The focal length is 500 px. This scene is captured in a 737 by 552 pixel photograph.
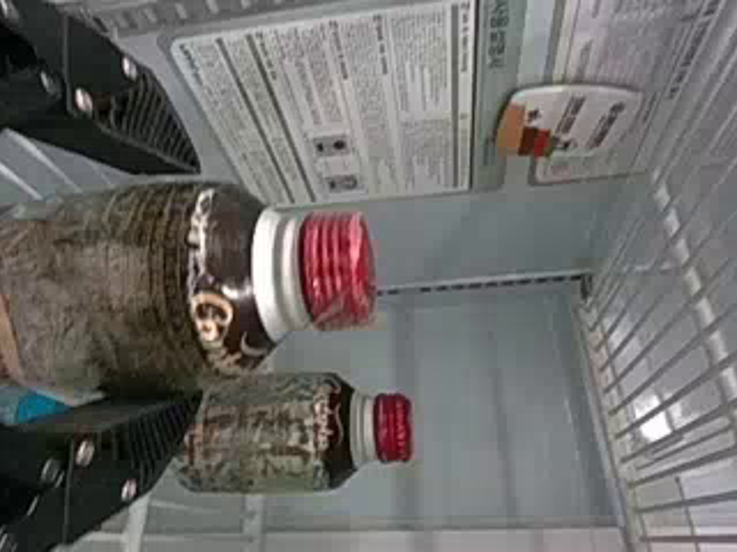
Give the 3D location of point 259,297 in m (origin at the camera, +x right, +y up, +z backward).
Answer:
(-0.032, -0.006, -0.146)

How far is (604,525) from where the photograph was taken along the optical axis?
358 mm

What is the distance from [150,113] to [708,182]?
233 mm

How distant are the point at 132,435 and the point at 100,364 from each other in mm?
28

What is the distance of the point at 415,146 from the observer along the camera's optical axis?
28.6 centimetres

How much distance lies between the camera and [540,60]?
236mm

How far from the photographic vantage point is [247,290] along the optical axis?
0.471 ft

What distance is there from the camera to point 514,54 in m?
0.23

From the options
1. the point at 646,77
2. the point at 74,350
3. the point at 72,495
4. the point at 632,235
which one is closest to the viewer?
the point at 72,495

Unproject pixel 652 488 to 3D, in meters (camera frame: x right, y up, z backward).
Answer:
(0.182, -0.136, -0.318)

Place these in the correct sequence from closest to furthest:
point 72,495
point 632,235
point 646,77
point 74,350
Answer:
point 72,495
point 74,350
point 646,77
point 632,235

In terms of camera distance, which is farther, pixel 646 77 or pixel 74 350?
pixel 646 77

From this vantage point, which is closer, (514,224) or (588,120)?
(588,120)

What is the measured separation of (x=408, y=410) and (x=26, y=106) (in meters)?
0.22

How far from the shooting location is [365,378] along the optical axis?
44.1 centimetres

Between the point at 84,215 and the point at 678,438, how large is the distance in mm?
303

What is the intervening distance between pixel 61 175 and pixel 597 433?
16.41 inches

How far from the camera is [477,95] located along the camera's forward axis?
0.25 m

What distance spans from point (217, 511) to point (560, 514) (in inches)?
10.07

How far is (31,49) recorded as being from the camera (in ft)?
0.35

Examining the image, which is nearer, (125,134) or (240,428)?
(125,134)

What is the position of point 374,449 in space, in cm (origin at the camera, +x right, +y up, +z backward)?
(0.3, -9.2, -26.4)

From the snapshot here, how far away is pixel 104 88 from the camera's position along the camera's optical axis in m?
0.13
